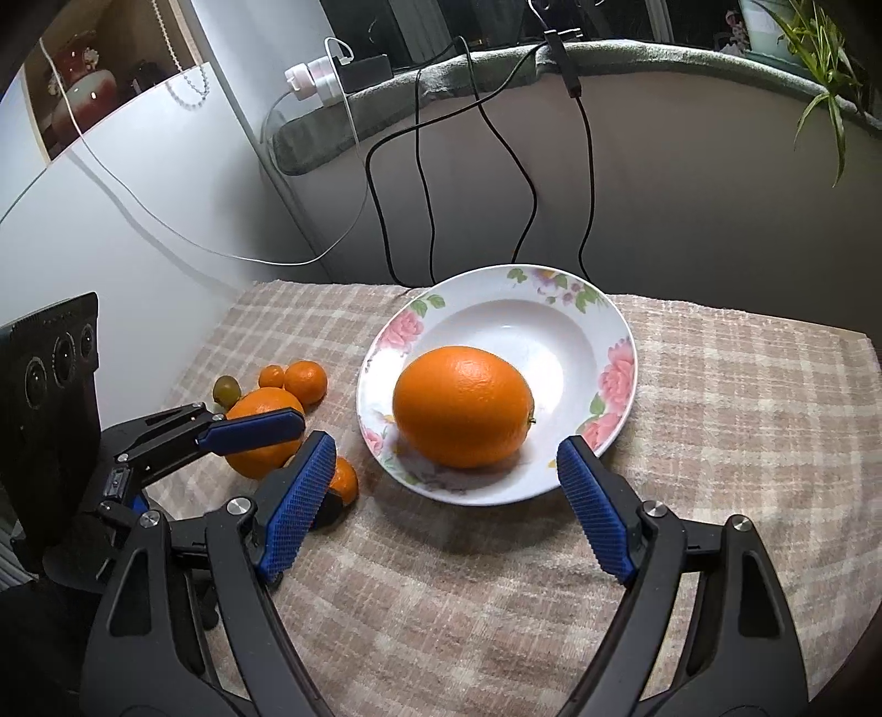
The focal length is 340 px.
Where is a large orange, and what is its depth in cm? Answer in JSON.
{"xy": [463, 406], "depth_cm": 15.0}
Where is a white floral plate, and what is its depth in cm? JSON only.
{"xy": [552, 326], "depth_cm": 22.9}
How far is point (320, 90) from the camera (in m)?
0.30
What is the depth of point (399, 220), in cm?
45.7
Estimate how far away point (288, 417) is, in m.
0.16
